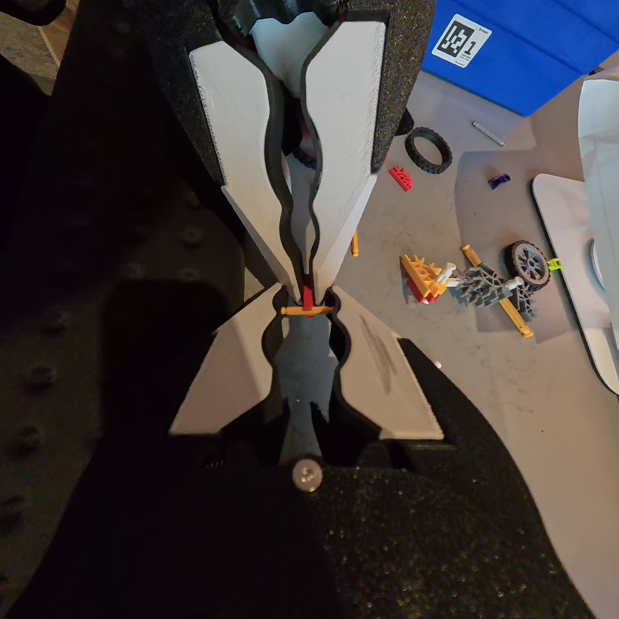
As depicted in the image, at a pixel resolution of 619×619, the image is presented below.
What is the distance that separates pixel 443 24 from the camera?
0.228m

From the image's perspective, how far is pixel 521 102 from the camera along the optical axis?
28.7 cm

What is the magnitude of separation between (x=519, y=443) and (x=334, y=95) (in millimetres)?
233

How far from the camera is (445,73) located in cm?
26.6

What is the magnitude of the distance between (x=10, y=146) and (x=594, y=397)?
1.369 feet

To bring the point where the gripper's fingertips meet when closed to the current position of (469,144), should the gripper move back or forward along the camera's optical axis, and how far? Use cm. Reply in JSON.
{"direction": "forward", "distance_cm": 10.4}

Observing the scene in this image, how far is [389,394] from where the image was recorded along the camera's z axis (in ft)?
0.239

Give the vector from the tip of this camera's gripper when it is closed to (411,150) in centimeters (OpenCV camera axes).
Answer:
(8.6, -12.1, 6.9)

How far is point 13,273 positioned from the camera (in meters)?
0.105

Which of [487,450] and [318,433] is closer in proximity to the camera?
[487,450]

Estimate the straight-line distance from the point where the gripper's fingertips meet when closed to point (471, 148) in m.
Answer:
0.239

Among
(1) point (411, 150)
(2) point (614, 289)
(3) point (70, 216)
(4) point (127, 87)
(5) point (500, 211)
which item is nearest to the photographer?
(3) point (70, 216)

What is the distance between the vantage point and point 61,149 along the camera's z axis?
0.122 metres

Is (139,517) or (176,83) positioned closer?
(139,517)

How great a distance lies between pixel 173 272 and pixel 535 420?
0.843 ft

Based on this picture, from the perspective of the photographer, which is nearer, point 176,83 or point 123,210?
point 176,83

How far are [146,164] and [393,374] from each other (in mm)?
151

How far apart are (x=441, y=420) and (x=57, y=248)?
6.21 inches

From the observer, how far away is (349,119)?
0.089 metres

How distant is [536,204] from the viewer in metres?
0.264

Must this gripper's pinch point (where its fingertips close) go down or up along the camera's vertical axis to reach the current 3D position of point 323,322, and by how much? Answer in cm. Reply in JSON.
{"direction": "down", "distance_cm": 2.3}

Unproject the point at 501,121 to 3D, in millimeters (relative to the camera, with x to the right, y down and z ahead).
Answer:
(211, -207, 286)

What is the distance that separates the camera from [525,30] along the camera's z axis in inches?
8.94

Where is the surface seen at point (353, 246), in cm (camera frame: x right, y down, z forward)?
(3.0, -4.4, 17.9)

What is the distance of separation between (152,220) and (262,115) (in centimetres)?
7.2

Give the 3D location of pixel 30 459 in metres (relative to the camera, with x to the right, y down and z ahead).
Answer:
(-0.098, 0.053, 0.091)

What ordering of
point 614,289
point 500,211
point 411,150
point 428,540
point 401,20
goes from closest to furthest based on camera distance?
point 428,540
point 401,20
point 614,289
point 411,150
point 500,211
